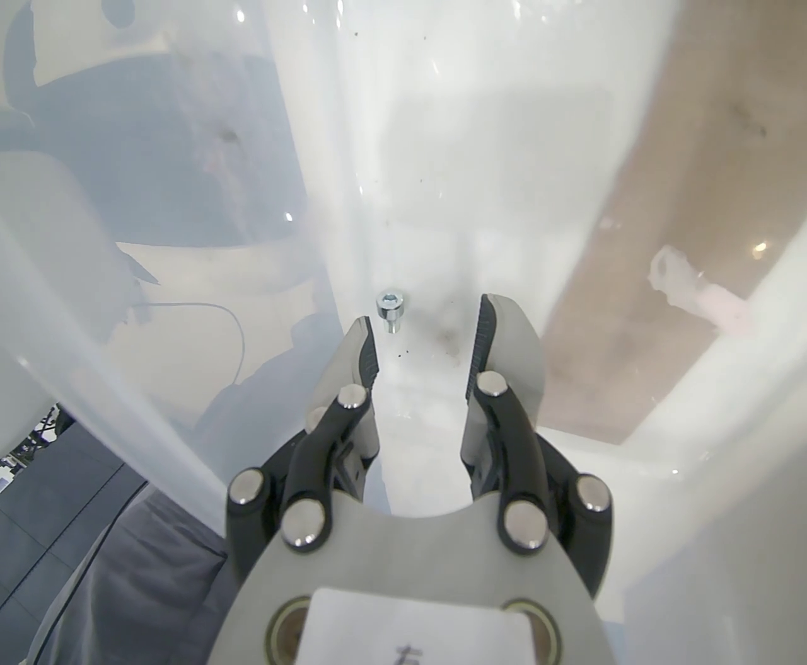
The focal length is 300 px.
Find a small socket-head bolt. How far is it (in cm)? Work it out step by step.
Pixel: (391, 301)
Endpoints: (390, 289), (390, 332)
Apparent size = 332 - 289 = 43 px
Real size ~ 2.0 cm
Distance = focal length * real size / apparent size = 300 * 2.0 / 43 = 14.0 cm
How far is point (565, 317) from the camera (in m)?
0.124
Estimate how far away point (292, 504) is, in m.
0.061
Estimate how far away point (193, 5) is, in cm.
7.7
